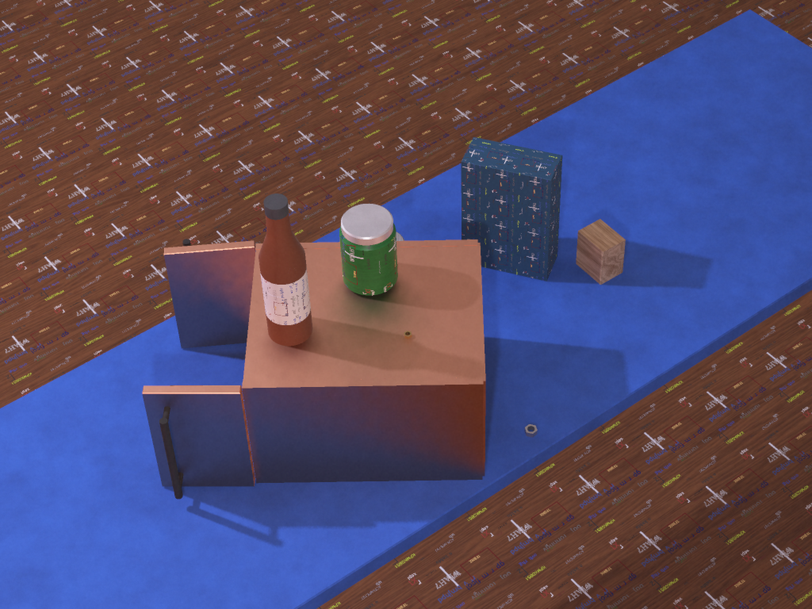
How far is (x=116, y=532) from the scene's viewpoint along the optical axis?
7.316 feet

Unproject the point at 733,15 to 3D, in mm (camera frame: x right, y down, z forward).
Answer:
(857, -756, 4312)

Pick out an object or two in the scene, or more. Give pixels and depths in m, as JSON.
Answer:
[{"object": "block", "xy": [600, 251], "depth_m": 2.487}, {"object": "box", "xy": [511, 206], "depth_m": 2.454}]

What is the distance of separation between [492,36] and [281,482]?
224.6cm

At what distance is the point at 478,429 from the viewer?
2.198 m

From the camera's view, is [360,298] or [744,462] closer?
[360,298]

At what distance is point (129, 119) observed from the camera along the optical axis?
4.085m

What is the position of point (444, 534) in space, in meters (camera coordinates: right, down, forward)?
(0.074, 0.443, 3.175)

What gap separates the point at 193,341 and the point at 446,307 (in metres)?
0.435

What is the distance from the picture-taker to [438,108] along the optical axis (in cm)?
408.0

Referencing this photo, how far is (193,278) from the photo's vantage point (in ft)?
7.741

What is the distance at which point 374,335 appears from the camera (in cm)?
220.0

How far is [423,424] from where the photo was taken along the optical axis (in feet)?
7.188

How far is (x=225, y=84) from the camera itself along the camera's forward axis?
4171mm

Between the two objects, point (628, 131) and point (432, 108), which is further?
point (432, 108)

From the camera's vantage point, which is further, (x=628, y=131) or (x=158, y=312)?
(x=158, y=312)

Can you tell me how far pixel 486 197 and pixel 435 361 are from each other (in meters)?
0.386

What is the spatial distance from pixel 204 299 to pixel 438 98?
1.826 metres
